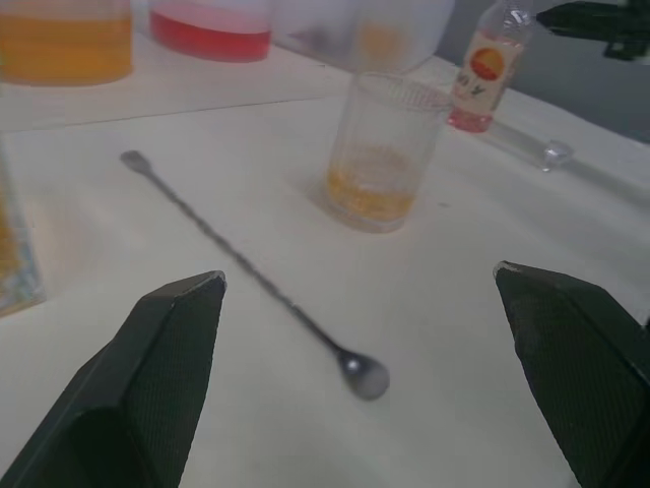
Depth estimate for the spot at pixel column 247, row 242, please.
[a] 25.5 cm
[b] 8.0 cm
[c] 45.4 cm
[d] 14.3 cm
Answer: [a] 25.5 cm
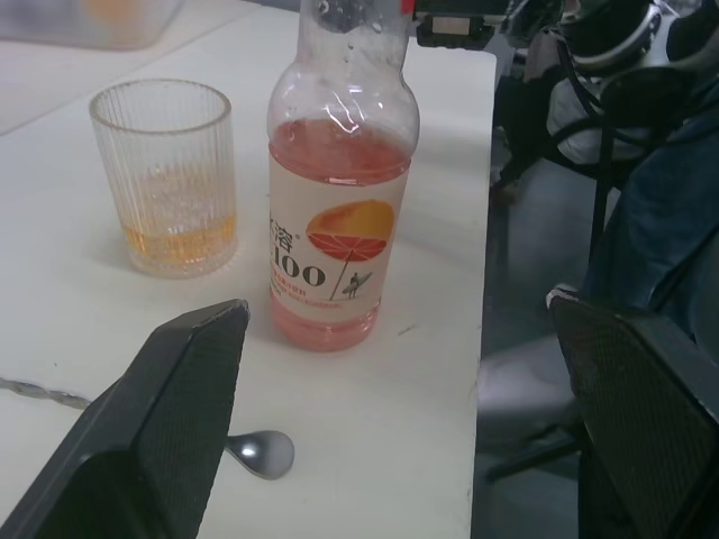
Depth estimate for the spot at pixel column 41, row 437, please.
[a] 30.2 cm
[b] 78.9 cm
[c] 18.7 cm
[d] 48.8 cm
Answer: [c] 18.7 cm
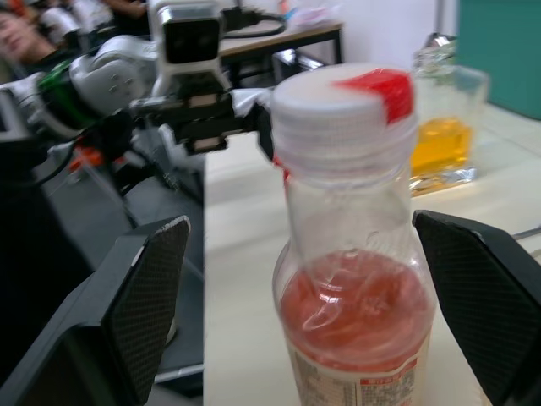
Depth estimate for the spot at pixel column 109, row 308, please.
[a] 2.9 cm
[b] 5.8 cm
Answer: [b] 5.8 cm
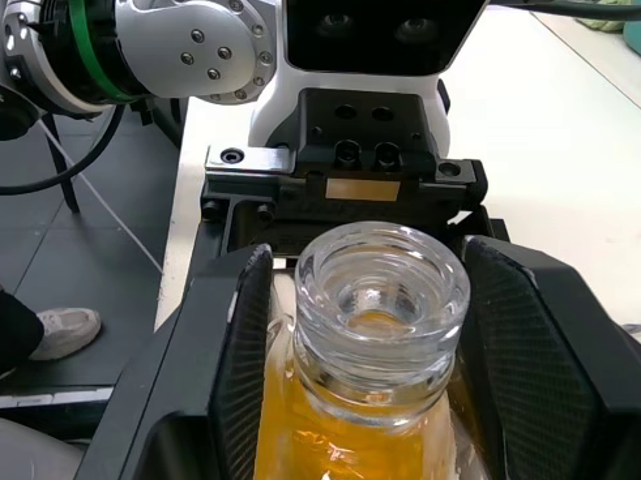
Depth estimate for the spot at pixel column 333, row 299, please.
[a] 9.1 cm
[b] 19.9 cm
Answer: [a] 9.1 cm
